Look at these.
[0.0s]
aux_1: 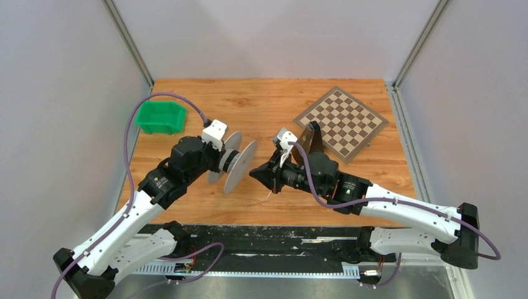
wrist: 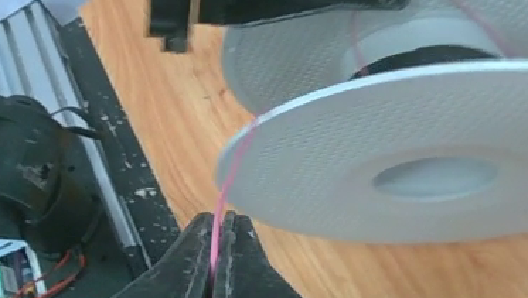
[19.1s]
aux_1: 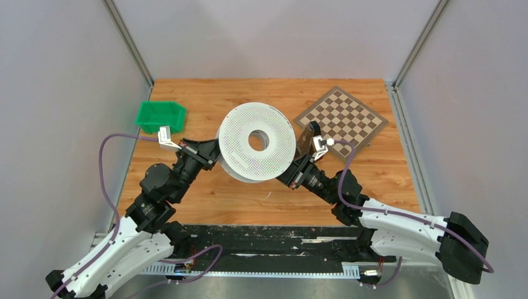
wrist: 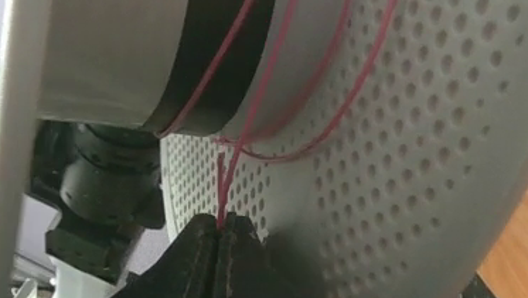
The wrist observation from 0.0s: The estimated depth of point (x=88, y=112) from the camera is 587 millimeters.
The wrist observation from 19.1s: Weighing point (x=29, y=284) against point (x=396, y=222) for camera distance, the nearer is point (x=396, y=222).
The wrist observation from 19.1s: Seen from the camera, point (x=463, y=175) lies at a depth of 93 millimeters.
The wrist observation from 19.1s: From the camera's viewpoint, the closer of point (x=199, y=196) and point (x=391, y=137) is point (x=391, y=137).
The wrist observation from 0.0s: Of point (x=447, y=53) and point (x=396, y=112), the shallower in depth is point (x=396, y=112).
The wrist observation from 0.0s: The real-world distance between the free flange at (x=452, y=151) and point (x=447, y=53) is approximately 48 millimeters.
